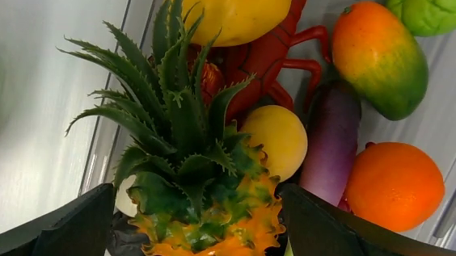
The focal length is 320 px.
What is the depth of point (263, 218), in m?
0.186
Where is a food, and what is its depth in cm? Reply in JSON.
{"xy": [379, 57], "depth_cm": 26.3}
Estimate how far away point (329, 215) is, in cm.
10.2
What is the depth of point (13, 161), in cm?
30.4
